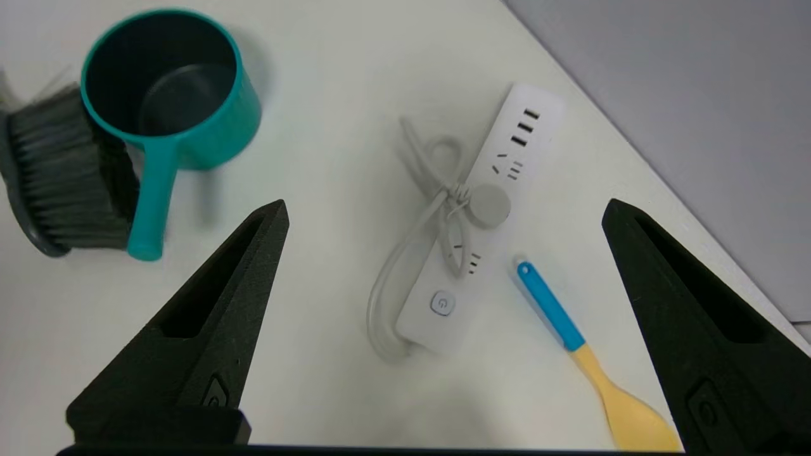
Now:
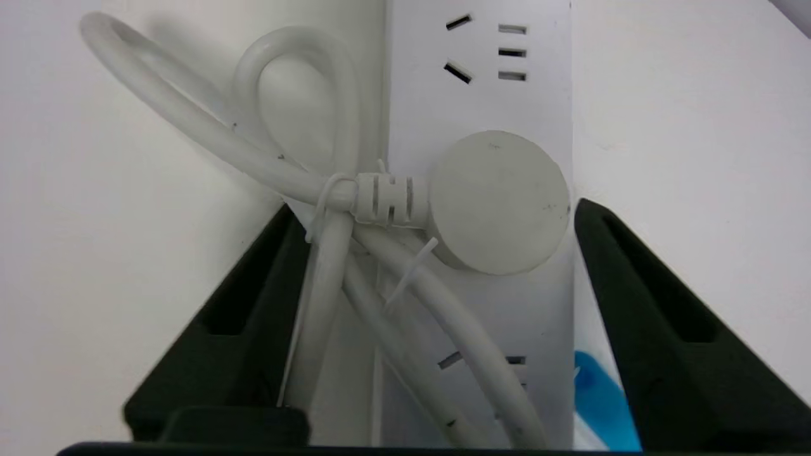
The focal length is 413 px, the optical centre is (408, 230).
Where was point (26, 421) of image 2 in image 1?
[341, 251]
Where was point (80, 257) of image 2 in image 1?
[369, 202]
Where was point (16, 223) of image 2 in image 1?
[351, 186]
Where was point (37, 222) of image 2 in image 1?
[357, 187]
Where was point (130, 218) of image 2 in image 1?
[387, 192]
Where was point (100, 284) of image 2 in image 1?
[373, 212]
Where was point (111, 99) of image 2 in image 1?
[389, 153]
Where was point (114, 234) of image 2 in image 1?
[381, 196]
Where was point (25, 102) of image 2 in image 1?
[362, 149]
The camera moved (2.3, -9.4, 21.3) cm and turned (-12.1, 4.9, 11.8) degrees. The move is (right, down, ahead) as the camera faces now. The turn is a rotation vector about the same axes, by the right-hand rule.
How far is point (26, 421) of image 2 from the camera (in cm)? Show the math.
In image 1: (341, 251)
Lens distortion: small
Corrected for the turn = (341, 251) rotated by (12.1, -4.9, -11.8) degrees = (300, 181)
Disparity in x = 300 - 26 = 274 px
Pixels from centre = 300 - 408 = -108 px
Depth = (focal length * move right - pixels from centre * move ahead) / disparity = (413 * 2.3 - (-108) * 21.3) / 274 = (949.9 - (-2300.4)) / 274 = 3250.3 / 274 = 11.9 cm
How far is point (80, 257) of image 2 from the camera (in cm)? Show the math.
In image 1: (369, 202)
Lens distortion: small
Corrected for the turn = (369, 202) rotated by (12.1, -4.9, -11.8) degrees = (317, 124)
Disparity in x = 317 - 80 = 237 px
Pixels from centre = 317 - 408 = -91 px
Depth = (focal length * move right - pixels from centre * move ahead) / disparity = (413 * 2.3 - (-91) * 21.3) / 237 = (949.9 - (-1938.3)) / 237 = 2888.2 / 237 = 12.2 cm
